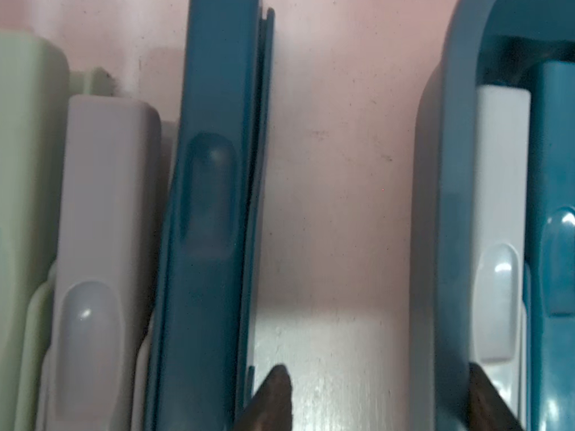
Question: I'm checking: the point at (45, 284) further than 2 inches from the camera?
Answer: Yes

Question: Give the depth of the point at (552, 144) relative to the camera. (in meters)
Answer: 0.114

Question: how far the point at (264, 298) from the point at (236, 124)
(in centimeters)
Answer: 6.5

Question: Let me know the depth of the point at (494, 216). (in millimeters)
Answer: 112

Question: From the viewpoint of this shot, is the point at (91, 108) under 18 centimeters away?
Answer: Yes

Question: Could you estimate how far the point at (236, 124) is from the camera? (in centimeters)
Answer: 11.7

